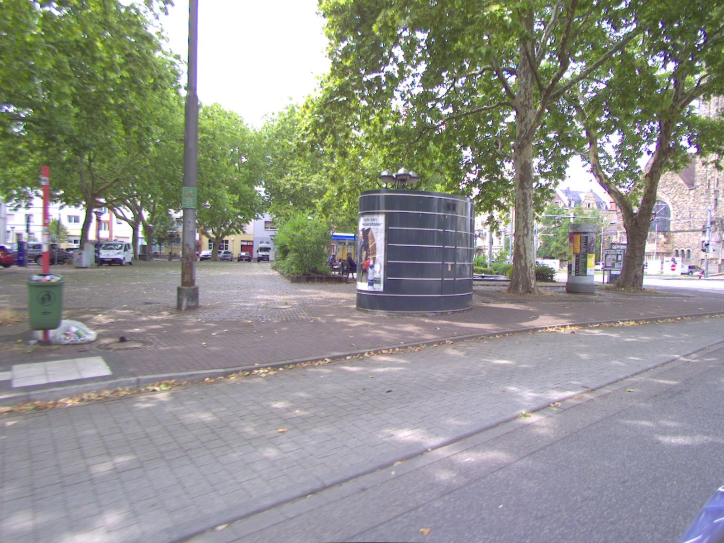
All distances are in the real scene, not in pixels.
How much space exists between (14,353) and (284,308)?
561cm

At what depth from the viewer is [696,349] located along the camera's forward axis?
7.94 m

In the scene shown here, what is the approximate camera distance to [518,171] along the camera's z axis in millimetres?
16026

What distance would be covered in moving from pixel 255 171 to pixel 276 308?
1869 inches

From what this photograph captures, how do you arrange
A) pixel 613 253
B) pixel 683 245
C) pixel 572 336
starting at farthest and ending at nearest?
pixel 683 245, pixel 613 253, pixel 572 336

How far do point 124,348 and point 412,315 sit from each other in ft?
19.0

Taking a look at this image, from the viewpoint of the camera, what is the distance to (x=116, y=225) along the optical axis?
253ft

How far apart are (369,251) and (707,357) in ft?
21.6

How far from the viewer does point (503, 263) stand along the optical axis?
35.0m

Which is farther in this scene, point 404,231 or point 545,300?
point 545,300

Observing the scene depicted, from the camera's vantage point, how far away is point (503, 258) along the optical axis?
36.9 meters

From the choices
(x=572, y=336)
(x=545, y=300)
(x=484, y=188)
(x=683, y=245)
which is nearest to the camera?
(x=572, y=336)

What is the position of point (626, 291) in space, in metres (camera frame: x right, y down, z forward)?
(11.34, 0.82, 18.98)

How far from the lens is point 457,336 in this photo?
27.8 feet

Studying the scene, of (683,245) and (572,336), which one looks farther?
(683,245)

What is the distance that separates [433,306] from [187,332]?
5.37 m

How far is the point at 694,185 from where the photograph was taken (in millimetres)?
69084

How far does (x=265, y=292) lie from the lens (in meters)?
14.0

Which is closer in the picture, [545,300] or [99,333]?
[99,333]

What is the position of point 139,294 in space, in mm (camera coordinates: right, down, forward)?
(-6241, 617, 12753)

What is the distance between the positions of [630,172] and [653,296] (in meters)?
14.7

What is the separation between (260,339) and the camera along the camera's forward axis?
290 inches

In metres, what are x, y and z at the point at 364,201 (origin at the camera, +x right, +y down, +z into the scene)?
(0.08, -1.58, 10.46)
